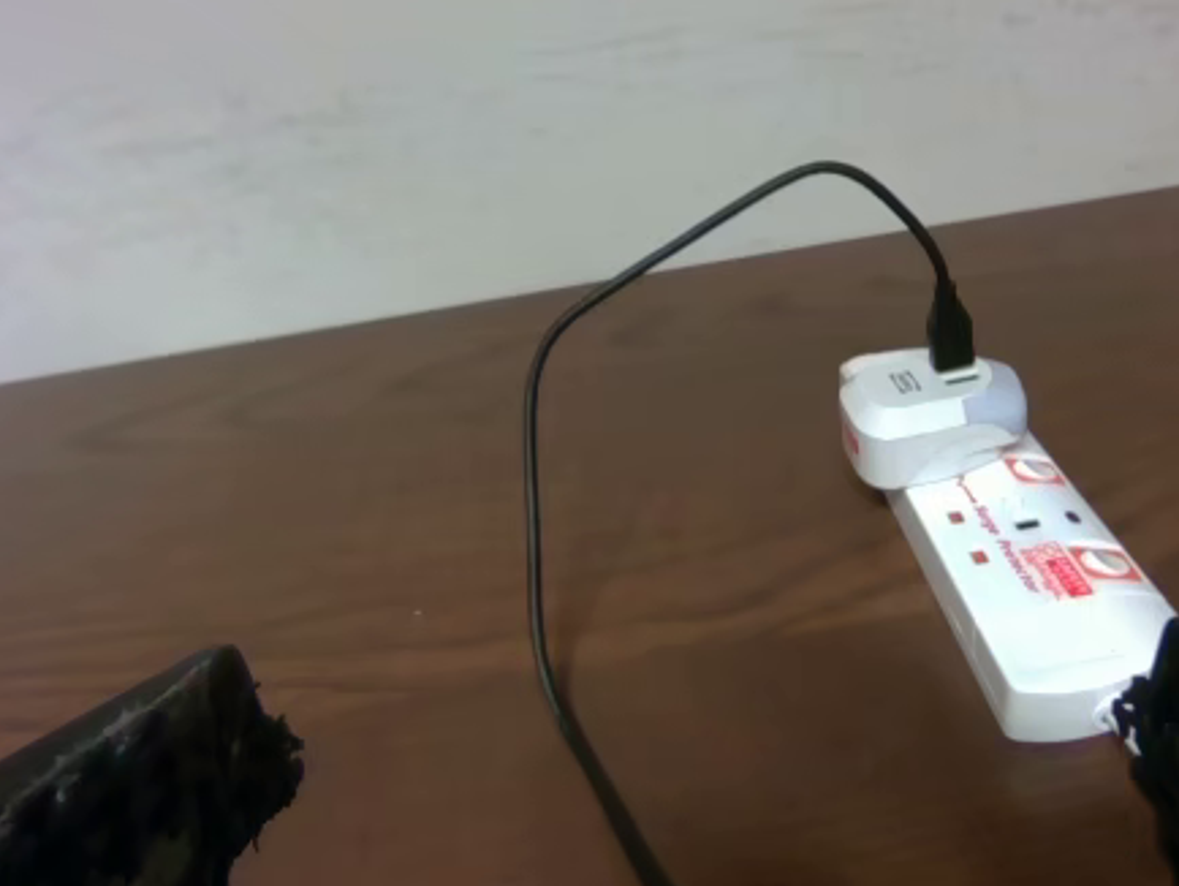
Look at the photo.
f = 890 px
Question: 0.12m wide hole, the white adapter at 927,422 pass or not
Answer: Yes.

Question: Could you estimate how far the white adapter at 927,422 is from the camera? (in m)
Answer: 0.330m.

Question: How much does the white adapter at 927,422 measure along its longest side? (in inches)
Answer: 2.7in.

